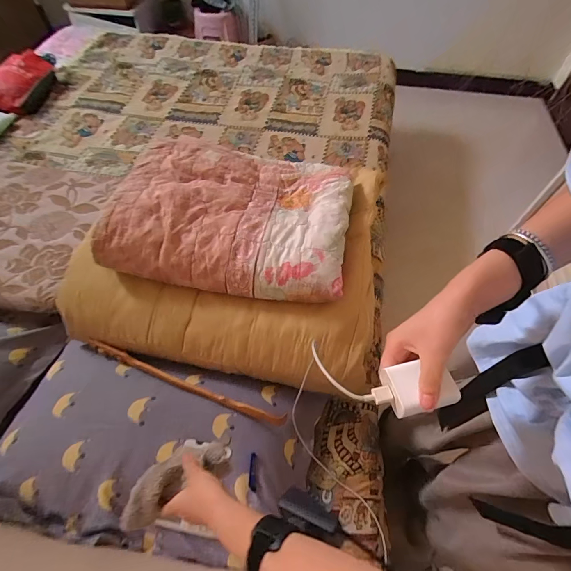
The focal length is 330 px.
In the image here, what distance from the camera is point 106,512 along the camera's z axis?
1.896 feet

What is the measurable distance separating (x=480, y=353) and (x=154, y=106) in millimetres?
1623

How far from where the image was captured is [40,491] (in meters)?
0.599

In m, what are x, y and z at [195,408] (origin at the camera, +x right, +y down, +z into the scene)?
(-0.191, 0.262, 0.702)

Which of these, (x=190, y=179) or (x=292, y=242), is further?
(x=190, y=179)

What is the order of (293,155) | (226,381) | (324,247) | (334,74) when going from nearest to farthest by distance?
(324,247) → (226,381) → (293,155) → (334,74)

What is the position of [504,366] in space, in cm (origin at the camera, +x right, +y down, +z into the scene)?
(28.5, 10.5, 42.9)

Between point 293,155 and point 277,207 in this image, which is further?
point 293,155

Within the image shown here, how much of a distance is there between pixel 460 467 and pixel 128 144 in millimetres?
1513

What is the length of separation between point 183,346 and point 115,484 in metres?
0.267

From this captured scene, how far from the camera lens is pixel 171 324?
69.9 centimetres

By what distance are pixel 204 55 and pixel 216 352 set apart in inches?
70.97

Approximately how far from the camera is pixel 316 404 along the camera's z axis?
76.0 cm

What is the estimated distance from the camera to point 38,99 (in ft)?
4.762

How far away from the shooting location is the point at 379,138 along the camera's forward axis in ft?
4.471

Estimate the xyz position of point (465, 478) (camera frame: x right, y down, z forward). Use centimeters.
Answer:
(29.8, 31.9, 54.5)

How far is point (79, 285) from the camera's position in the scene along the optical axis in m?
0.694

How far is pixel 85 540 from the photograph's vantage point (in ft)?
1.902

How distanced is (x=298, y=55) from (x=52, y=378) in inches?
72.31

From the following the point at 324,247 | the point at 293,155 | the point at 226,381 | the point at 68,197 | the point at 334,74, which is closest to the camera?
the point at 324,247

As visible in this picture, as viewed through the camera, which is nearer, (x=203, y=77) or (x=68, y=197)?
(x=68, y=197)

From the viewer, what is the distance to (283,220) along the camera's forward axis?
719 millimetres

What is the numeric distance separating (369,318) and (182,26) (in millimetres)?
2551
